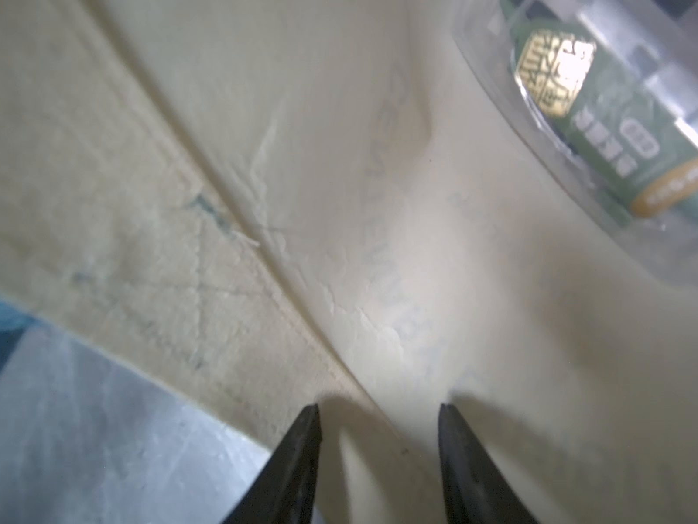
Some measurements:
(1) The surface at (428, 388) — depth?
[a] 2 cm
[b] 5 cm
[c] 1 cm
[d] 10 cm
Solution: [d] 10 cm
(2) Next, the distance between the surface at (480, 260) and the surface at (557, 315).
[a] 3 cm
[b] 7 cm
[c] 2 cm
Solution: [a] 3 cm
(3) Say the depth of the surface at (107, 460).
[a] 11 cm
[b] 20 cm
[c] 5 cm
[d] 3 cm
Solution: [a] 11 cm
